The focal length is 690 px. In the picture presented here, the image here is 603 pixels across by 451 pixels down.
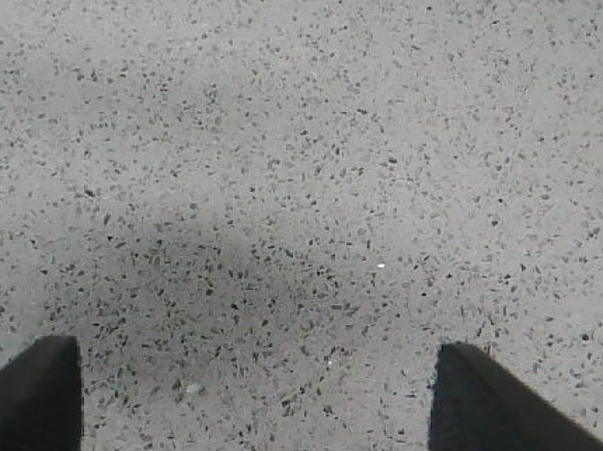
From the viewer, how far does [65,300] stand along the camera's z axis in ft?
0.792

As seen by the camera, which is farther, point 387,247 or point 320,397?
point 387,247

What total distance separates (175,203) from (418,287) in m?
0.096

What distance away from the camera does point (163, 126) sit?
270mm

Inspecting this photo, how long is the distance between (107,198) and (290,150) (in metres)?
0.073

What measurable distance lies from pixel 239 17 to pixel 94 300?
133 mm

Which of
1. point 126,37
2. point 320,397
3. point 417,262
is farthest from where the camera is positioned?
point 126,37

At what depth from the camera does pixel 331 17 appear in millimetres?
295

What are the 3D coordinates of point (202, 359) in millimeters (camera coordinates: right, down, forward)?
(-35, 47, 239)

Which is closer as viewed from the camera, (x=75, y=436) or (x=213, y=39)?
(x=75, y=436)

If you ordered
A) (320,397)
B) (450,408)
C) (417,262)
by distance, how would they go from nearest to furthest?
(450,408) < (320,397) < (417,262)

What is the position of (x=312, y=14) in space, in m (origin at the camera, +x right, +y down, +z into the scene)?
(0.004, -0.090, 0.295)

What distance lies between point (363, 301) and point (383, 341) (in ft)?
0.051

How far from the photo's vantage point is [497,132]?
285mm

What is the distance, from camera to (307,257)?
0.843ft

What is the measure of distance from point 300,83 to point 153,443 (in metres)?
0.150

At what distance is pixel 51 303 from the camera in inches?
9.48

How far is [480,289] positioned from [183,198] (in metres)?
0.116

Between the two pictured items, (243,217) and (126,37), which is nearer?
(243,217)

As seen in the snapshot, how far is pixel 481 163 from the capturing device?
0.916 feet

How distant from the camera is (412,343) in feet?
0.820

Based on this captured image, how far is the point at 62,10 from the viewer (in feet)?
0.927

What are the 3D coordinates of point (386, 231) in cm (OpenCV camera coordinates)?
(3.2, 0.2, 26.4)
